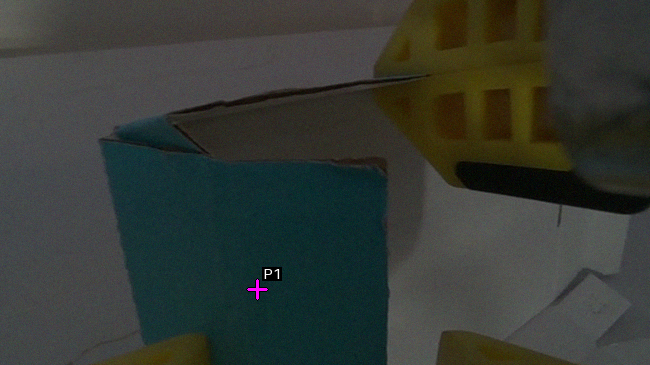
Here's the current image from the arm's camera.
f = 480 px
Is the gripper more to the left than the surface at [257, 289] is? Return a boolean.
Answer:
False
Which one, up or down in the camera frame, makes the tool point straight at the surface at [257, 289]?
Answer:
Up.
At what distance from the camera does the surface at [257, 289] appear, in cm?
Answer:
8 cm.
